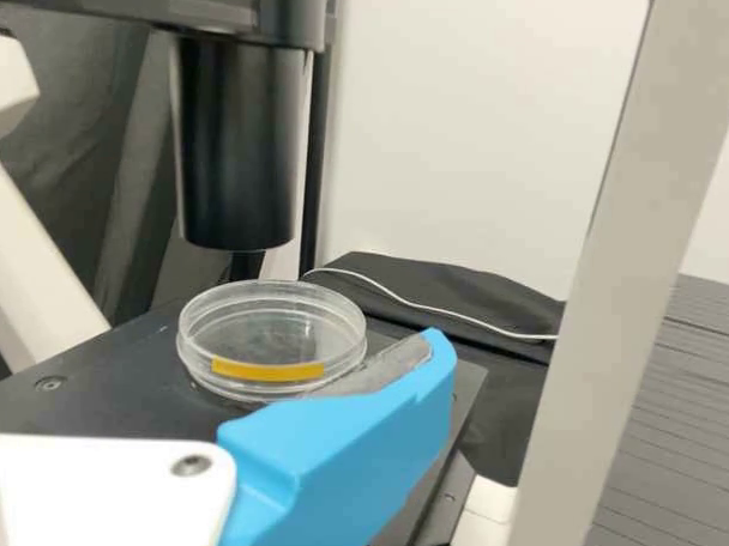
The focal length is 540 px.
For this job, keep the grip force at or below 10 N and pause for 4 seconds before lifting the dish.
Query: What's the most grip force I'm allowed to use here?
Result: 10 N
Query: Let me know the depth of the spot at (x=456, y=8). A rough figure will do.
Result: Approx. 81 centimetres.
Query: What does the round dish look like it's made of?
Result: It looks like it's made of clear plastic or glass.
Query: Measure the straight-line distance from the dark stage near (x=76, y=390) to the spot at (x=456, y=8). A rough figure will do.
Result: Approx. 77 centimetres.
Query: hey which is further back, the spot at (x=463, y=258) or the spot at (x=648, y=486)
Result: The spot at (x=463, y=258).
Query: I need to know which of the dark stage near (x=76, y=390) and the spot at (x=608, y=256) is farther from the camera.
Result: The dark stage near (x=76, y=390).
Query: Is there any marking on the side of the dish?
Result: Yes, there is a yellow-orange strip on the side facing the camera.
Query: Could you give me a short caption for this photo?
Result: A robot gripper reaches toward a clear round dish on a black platform beneath a dark cylinder.
